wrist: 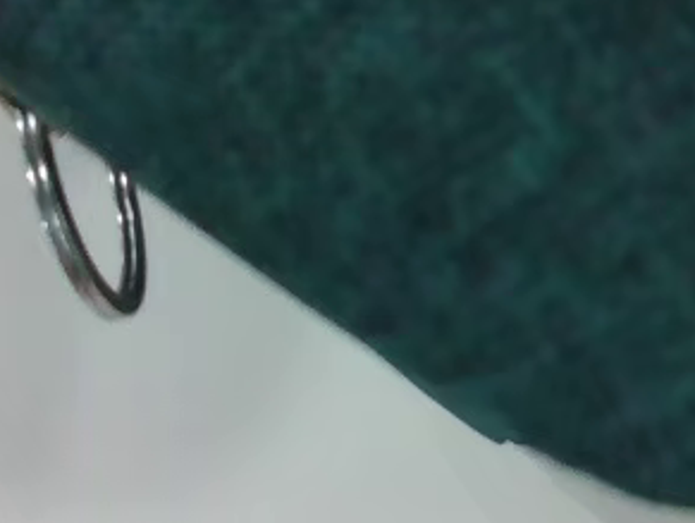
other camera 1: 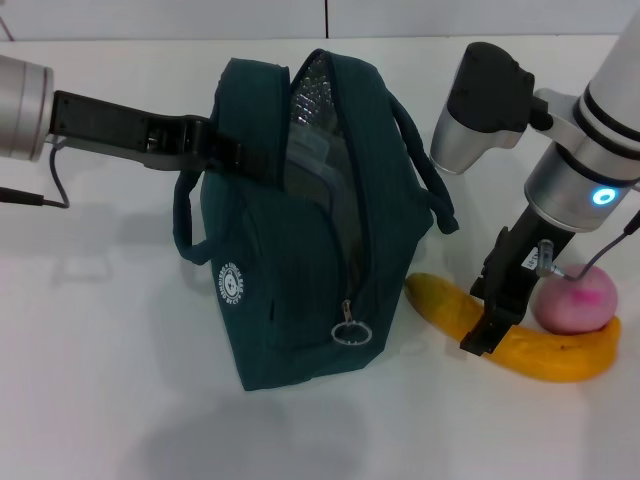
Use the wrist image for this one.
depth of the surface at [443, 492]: 249 millimeters
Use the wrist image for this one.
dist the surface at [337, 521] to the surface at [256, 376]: 30 millimeters
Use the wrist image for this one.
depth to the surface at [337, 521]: 255 millimeters
